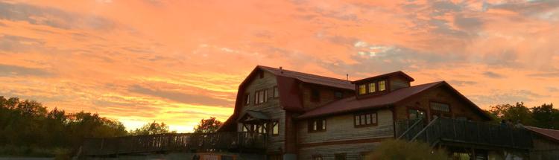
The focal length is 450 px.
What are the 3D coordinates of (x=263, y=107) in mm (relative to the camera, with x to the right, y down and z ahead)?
(-1395, 2400, 38812)

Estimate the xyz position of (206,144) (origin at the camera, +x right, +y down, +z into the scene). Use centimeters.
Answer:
(-565, 494, 3434)

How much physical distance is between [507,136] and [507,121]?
241cm

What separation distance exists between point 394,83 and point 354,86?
872 centimetres

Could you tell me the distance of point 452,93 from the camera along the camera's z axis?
3297cm

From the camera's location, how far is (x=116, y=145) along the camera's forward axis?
1591 inches

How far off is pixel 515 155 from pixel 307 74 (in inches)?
768

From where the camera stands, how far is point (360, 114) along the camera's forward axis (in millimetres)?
30750

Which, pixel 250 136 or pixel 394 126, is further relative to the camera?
pixel 250 136

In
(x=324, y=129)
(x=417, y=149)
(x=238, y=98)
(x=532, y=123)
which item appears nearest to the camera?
(x=417, y=149)

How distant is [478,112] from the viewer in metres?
34.4

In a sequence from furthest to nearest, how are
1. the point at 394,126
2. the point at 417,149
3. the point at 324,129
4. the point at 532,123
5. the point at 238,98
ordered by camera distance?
1. the point at 532,123
2. the point at 238,98
3. the point at 324,129
4. the point at 394,126
5. the point at 417,149

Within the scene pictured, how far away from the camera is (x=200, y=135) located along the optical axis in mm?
34562

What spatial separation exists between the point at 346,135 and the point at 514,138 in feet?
37.4

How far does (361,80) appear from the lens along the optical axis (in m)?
34.6

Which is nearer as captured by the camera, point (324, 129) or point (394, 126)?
point (394, 126)

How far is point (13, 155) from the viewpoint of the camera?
6341 centimetres

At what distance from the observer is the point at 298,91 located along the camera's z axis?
123 ft

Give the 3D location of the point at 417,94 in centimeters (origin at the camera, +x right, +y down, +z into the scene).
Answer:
(912, 94, 2956)

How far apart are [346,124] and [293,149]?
231 inches

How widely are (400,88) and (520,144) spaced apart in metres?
8.85

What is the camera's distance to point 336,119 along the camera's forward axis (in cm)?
3247

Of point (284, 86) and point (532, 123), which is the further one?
point (532, 123)
